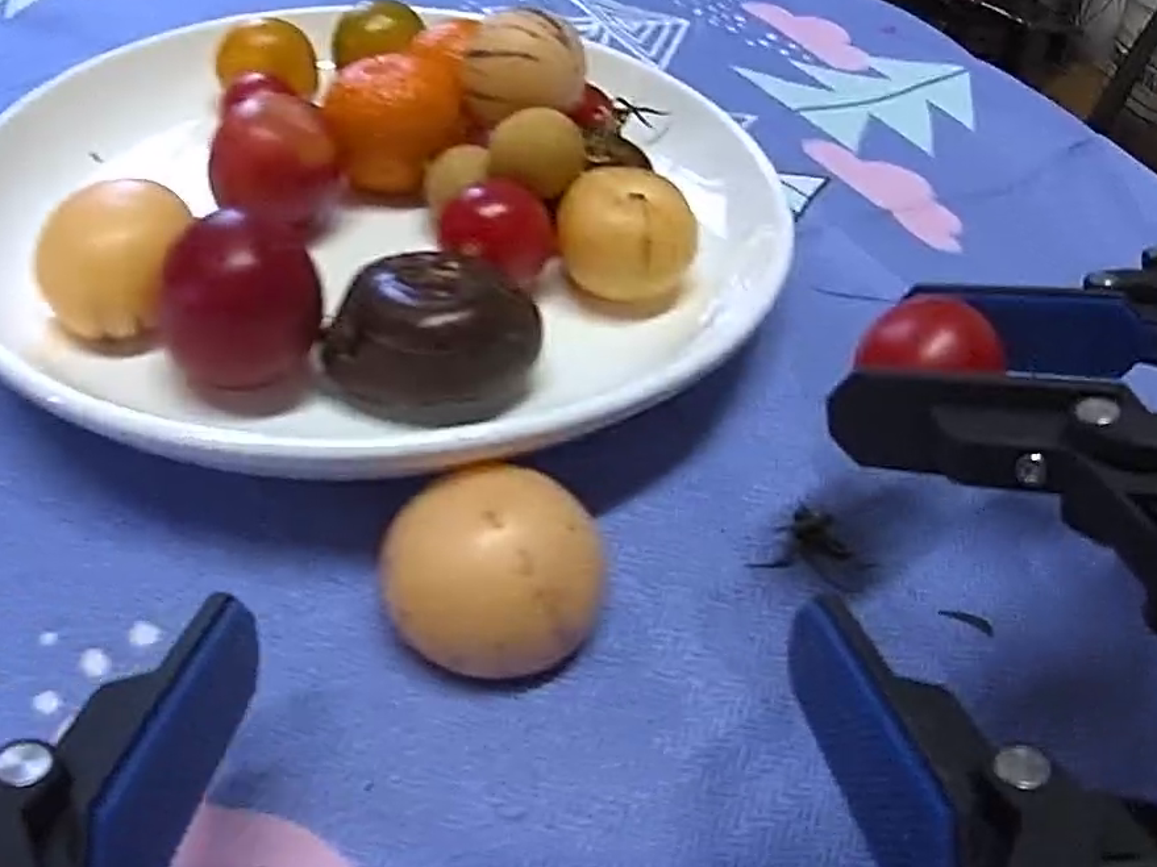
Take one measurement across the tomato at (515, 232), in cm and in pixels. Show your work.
Real size ≈ 3.1 cm
Opposite edges: (449, 200), (555, 252)
Size in the image = √((555 - 449)² + (252 - 200)²) = 118 px
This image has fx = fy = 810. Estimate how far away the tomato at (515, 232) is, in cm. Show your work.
Distance from the camera = focal length × real size / size in the image = 810 × 3.1 / 118 = 21.3 cm
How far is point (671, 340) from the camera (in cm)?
20.8
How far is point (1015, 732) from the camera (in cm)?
14.0
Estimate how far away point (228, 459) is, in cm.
13.5
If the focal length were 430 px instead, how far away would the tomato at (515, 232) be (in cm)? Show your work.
Distance from the camera = focal length × real size / size in the image = 430 × 3.1 / 118 = 11.3 cm
